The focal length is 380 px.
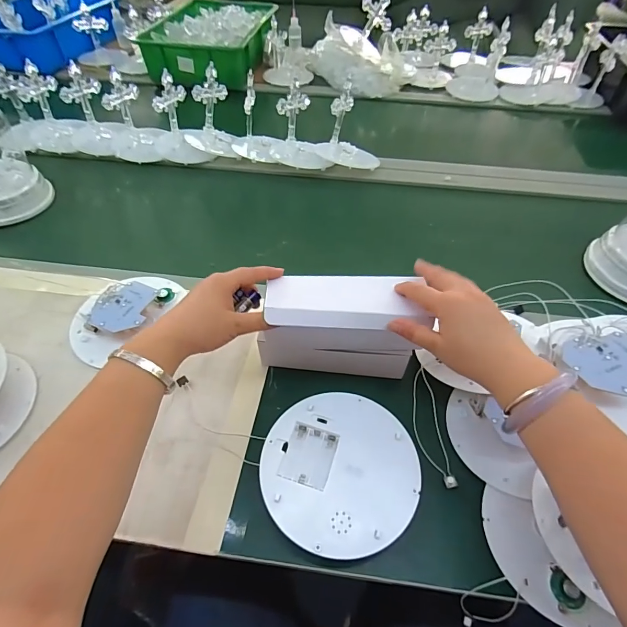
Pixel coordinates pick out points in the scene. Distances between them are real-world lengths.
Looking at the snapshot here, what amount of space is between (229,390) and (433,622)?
34.8 cm

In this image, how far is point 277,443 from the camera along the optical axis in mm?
372

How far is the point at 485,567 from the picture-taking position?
326 millimetres

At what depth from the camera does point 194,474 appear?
384mm

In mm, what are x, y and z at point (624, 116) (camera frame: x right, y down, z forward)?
(700, -441, 867)

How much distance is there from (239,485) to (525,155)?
3.593ft

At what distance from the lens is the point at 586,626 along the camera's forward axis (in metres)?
0.295

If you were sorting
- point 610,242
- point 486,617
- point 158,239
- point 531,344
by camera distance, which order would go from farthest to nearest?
point 158,239 > point 610,242 > point 531,344 > point 486,617

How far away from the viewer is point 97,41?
0.992m

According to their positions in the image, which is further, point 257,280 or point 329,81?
point 329,81

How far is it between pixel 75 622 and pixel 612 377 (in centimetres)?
47.0

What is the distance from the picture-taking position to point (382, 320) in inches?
14.95

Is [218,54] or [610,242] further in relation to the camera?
[218,54]

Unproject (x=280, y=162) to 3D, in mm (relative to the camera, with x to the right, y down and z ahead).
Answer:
(-62, -282, 732)

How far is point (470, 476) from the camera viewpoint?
0.378 metres

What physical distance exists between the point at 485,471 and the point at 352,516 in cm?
15.0

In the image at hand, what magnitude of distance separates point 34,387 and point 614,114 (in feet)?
4.007

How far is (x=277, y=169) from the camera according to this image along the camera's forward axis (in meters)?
0.740

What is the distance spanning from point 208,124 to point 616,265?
725 mm

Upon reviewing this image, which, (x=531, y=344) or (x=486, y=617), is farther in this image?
(x=531, y=344)

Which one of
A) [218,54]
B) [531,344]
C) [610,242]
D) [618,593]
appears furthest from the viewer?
[218,54]

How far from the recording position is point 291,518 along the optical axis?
12.98 inches

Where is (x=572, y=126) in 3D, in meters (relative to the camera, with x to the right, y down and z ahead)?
(0.641, -0.461, 0.953)
